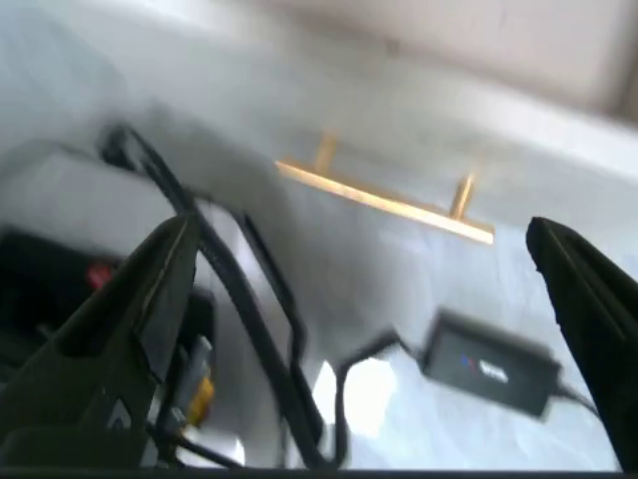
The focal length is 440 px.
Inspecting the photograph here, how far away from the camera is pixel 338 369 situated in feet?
2.52

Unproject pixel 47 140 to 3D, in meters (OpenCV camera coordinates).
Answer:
(-0.488, -0.178, 0.789)

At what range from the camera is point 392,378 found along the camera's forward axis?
76.1 centimetres

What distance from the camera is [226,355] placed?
1.605 ft

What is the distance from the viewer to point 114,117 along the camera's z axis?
0.78 metres

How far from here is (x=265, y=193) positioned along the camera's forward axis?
75.9 centimetres

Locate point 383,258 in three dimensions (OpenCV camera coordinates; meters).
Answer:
(0.112, 0.033, 0.749)

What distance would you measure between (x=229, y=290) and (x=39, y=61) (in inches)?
25.60

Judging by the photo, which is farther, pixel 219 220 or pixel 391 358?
pixel 391 358

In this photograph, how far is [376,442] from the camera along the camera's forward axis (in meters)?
0.77

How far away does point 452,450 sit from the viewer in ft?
2.50

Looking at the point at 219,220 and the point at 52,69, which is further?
the point at 52,69

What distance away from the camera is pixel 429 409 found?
2.492ft

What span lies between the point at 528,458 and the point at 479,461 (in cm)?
8.7

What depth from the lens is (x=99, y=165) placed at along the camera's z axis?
1.633 ft

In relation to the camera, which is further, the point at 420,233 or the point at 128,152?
the point at 420,233

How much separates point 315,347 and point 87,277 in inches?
15.78

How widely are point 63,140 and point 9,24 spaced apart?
24.5 cm

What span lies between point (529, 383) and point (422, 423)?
0.647ft

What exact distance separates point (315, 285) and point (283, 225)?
0.12 metres

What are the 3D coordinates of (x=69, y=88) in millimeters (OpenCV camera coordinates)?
(-450, -274, 793)
